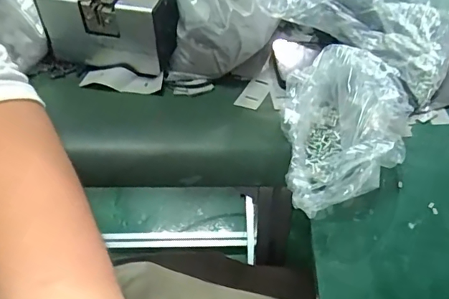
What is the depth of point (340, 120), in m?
0.377
